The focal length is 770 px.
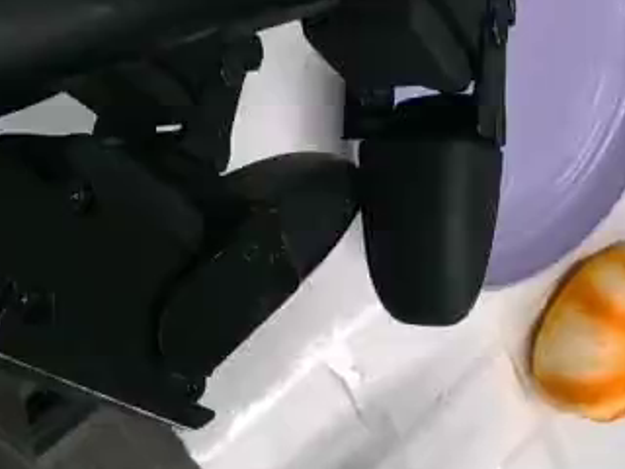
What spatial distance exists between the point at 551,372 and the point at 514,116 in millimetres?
150

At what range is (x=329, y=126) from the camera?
0.979ft

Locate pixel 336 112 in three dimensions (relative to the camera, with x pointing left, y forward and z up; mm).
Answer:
(-10, 299, 48)

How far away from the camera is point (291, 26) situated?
27.6 centimetres

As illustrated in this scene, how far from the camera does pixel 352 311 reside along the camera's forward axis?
343 millimetres

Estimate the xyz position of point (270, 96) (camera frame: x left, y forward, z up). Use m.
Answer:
(0.015, 0.281, 0.050)

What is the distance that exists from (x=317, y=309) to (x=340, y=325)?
0.055 ft

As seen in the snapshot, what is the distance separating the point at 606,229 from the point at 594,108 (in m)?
0.090

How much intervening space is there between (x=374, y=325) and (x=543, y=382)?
12.3 centimetres

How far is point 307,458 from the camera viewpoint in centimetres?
36.2

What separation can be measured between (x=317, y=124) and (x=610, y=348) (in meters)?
0.214

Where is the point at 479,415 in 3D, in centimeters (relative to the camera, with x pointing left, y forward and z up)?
(-9.1, 42.2, -9.9)

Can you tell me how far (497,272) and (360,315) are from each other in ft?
0.213

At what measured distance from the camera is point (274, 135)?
288 mm

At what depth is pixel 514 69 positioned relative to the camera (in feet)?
1.088

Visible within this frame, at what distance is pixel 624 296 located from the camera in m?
0.404

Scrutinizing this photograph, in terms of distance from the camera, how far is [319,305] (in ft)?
1.088

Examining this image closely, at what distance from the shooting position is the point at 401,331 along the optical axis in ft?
1.196
